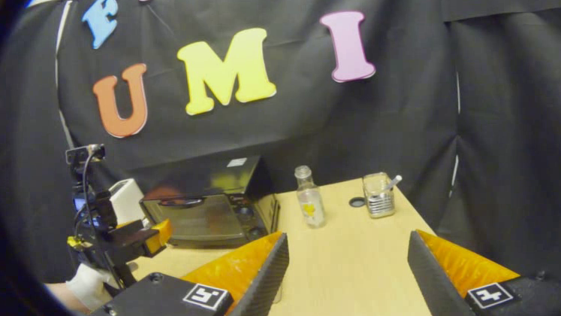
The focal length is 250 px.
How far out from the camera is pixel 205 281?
96 mm

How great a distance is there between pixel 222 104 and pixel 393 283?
2.582ft

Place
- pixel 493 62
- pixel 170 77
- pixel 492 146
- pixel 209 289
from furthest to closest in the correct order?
pixel 170 77, pixel 492 146, pixel 493 62, pixel 209 289

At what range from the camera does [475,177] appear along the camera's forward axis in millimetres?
722

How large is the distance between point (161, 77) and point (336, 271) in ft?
2.962

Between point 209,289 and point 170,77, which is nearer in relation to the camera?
point 209,289

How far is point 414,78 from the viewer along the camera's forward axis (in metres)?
0.729

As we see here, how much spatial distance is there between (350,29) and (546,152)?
30.24 inches

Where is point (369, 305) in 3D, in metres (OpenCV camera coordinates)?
(0.138, 0.315, 0.344)

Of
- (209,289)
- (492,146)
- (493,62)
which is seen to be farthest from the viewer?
(492,146)

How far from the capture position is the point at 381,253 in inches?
18.29

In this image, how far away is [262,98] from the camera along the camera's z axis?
806 millimetres

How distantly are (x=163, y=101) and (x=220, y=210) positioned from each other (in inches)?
21.23

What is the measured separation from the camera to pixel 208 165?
2.411 ft

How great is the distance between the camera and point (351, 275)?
0.433 m

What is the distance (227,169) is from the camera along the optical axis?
0.668 metres

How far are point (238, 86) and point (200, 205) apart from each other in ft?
1.538

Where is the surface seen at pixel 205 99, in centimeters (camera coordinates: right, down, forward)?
(-28.1, -22.8, 81.9)

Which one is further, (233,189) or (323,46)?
(323,46)

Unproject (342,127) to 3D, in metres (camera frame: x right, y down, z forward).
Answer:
(0.218, -0.122, 0.816)

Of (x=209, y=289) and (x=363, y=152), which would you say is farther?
(x=363, y=152)

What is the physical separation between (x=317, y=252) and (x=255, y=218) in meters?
0.173

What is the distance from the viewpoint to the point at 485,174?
2.151 feet
